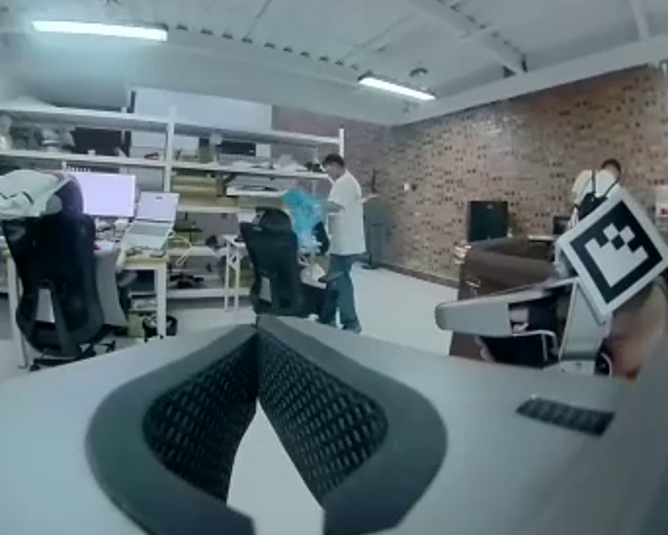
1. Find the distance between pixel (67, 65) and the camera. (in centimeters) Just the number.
181.1
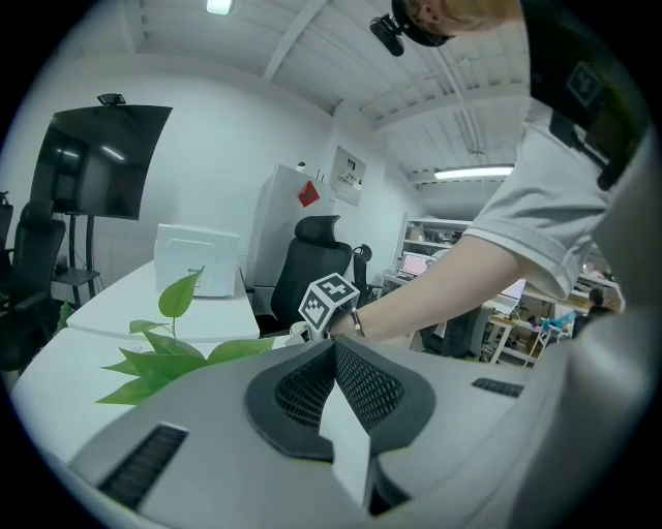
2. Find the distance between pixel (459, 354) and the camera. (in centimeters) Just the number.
89.5
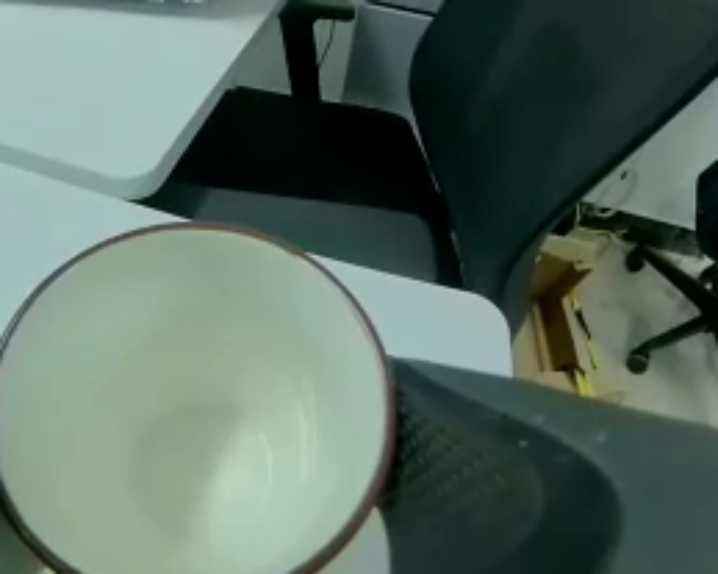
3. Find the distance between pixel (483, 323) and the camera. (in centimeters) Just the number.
22.2
